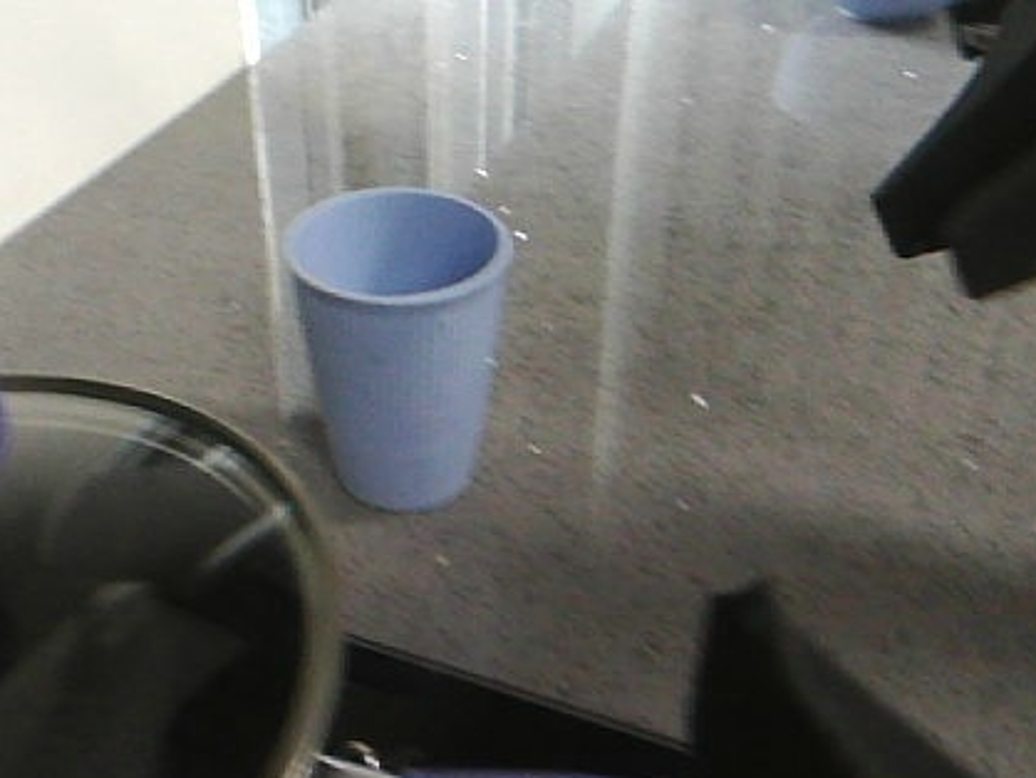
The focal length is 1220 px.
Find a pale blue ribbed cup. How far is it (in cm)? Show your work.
Location: (397, 266)
Endpoints: (399, 189), (399, 509)
Size in pixels = 509 - 189 = 320 px
Physical size ≈ 12.7 cm
Depth = focal length * physical size / size in pixels = 1220 * 12.7 / 320 = 48.4 cm
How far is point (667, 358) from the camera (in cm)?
57.1
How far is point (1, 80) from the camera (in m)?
0.630
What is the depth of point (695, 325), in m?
0.595
